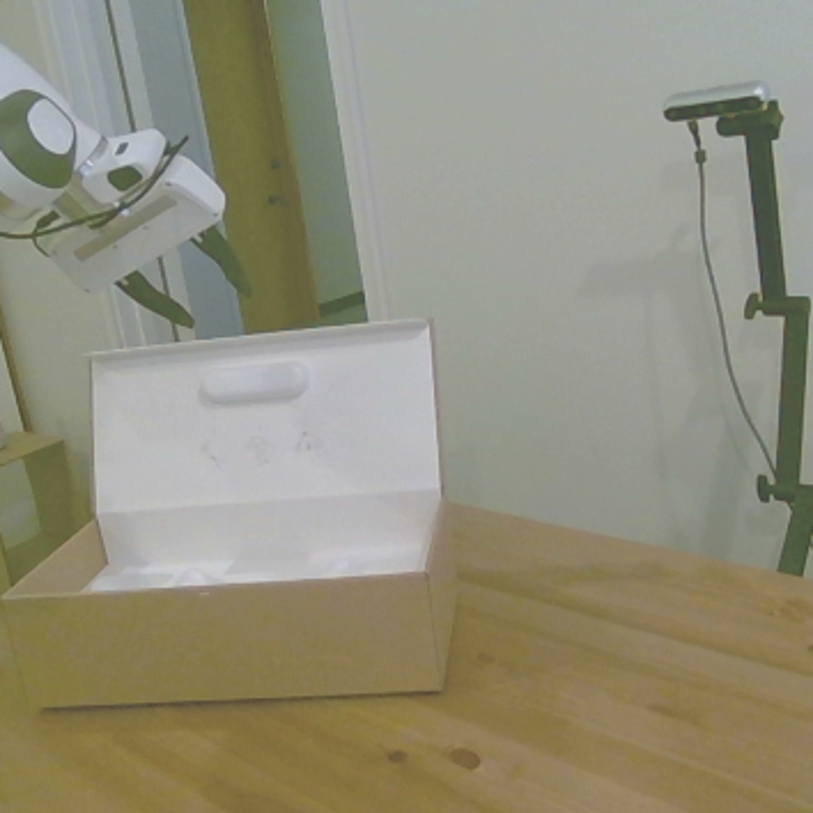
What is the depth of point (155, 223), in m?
0.920
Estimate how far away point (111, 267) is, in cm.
96.0
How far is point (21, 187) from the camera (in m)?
0.763
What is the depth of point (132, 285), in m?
0.986
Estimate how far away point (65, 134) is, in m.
0.803
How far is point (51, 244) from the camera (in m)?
0.941
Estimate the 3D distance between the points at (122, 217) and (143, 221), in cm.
2.1
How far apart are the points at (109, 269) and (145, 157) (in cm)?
15.6
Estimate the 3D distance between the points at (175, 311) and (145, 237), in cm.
11.0
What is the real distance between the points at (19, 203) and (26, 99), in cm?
8.9
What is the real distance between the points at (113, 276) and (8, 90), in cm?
23.0
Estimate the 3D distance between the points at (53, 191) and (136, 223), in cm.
13.9
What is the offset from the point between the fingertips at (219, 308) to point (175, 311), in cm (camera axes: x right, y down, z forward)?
-4.8, 0.3, -0.3
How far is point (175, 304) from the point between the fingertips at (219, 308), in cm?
5.0
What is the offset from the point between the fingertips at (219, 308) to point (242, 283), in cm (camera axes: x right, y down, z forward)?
3.3, -2.5, -3.2
